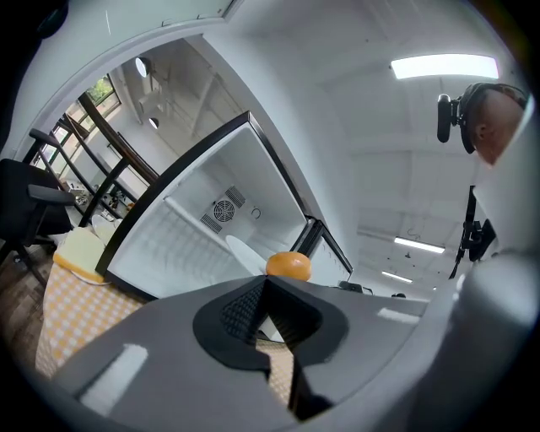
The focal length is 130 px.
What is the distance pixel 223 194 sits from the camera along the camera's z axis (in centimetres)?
45.3

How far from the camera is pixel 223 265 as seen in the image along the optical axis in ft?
1.65

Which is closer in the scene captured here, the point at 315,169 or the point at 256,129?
the point at 256,129

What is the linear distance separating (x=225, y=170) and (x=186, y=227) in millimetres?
243

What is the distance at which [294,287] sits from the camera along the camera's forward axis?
0.275 feet

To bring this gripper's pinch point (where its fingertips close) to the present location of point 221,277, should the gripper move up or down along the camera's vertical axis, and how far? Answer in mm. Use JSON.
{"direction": "down", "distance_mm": 213}

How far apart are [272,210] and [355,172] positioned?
2642mm

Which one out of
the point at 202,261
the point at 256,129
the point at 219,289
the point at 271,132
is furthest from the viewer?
the point at 271,132

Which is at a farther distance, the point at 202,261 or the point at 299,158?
the point at 299,158

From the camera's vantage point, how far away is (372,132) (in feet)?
5.02

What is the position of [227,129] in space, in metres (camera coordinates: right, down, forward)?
(-0.083, -0.174, 0.223)

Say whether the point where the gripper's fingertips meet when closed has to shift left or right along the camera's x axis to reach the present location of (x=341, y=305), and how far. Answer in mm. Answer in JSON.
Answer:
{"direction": "right", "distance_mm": 33}

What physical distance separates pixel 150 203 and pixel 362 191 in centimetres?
327.2

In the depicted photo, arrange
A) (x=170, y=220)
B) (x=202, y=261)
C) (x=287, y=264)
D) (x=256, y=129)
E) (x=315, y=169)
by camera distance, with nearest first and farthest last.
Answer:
1. (x=287, y=264)
2. (x=256, y=129)
3. (x=170, y=220)
4. (x=202, y=261)
5. (x=315, y=169)

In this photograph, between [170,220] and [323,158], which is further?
[323,158]

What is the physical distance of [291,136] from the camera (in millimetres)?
1358

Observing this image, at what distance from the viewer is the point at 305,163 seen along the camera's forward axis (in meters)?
1.57

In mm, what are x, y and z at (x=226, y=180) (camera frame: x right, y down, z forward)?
(-155, -130, 448)

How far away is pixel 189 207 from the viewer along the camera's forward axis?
38.9 cm

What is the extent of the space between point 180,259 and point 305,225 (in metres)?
0.47

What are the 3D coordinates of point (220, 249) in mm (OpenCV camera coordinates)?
(-193, 137, 487)

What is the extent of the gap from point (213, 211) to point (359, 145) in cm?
262.8

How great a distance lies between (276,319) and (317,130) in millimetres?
2134

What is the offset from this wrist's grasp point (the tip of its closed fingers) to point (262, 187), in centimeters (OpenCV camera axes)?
(-2.8, -14.8, 31.9)

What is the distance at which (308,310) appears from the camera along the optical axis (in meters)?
0.06

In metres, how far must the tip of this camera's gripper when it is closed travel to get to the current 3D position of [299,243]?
0.33

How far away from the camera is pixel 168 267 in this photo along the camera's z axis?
316 mm
